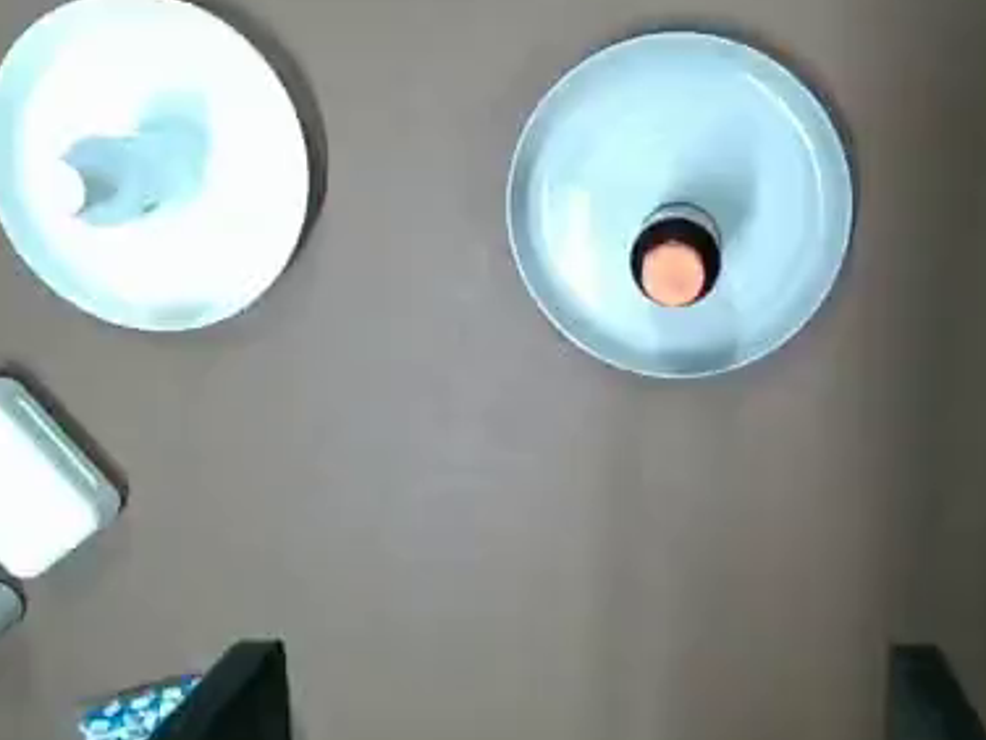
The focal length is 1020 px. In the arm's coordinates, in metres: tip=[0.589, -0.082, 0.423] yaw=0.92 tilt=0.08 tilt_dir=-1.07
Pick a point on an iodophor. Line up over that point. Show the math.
Iodophor: pixel (677, 258)
Where the gripper would land: (664, 301)
Gap right in the image ≈ 0.006 m
Gap up in the image ≈ 0.020 m
Image right, in the arm's axes = (cos(yaw), sin(yaw)) = (cos(0.92), sin(0.92)) = (0.606, 0.796)
Image up, in the arm's axes = (-sin(yaw), cos(yaw)) = (-0.796, 0.606)
Move = gap right * image right + gap up * image up = 0.006 * (0.606, 0.796) + 0.020 * (-0.796, 0.606) = (-0.012, 0.017) m
Target = tip + move = (0.589, -0.082) + (-0.012, 0.017) = (0.577, -0.065) m
Length of the move = sqrt((-0.012)^2 + 0.017^2) = 0.021 m
Lined up already (within 0.02 m)? 0.021 >= 0.02, so no
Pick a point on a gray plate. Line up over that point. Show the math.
Gray plate: pixel (777, 122)
Where the gripper would land: (664, 301)
Gap right in the image ≈ 0.057 m
Gap up in the image ≈ 0.081 m
Image right, in the arm's axes = (cos(yaw), sin(yaw)) = (cos(0.92), sin(0.92)) = (0.606, 0.796)
Image up, in the arm's axes = (-sin(yaw), cos(yaw)) = (-0.796, 0.606)
Move = gap right * image right + gap up * image up = 0.057 * (0.606, 0.796) + 0.081 * (-0.796, 0.606) = (-0.030, 0.094) m
Target = tip + move = (0.589, -0.082) + (-0.030, 0.094) = (0.559, 0.012) m
Length of the move = sqrt((-0.030)^2 + 0.094^2) = 0.099 m
Lined up already (within 0.02 m)? 0.099 >= 0.02, so no
